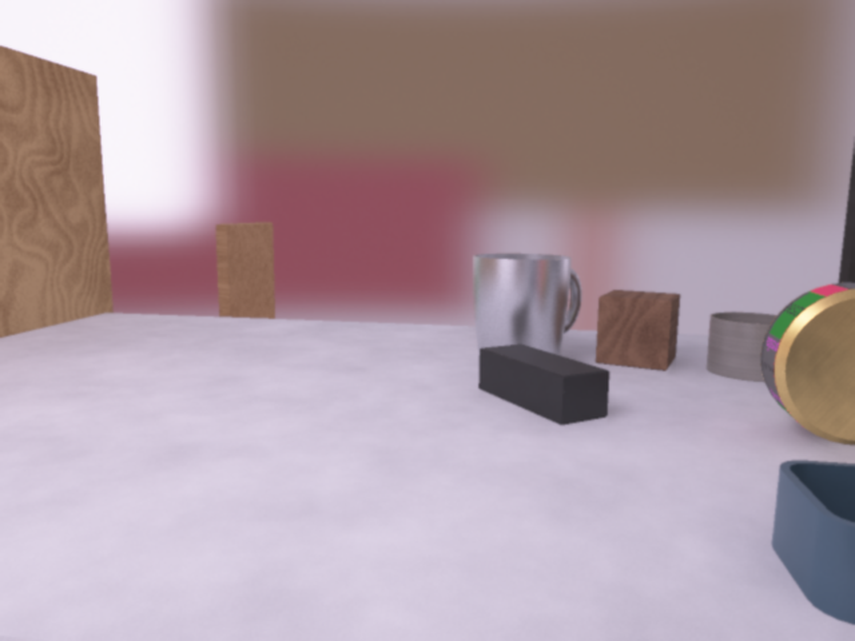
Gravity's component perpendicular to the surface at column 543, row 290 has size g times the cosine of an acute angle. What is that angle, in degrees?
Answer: about 88°
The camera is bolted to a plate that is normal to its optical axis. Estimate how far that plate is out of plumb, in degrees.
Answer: about 9°
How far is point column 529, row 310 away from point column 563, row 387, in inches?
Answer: about 5 inches
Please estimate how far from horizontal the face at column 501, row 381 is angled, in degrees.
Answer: about 90°
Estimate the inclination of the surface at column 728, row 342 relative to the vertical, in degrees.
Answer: about 0°
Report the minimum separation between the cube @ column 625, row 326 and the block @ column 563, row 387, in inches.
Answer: about 4 inches
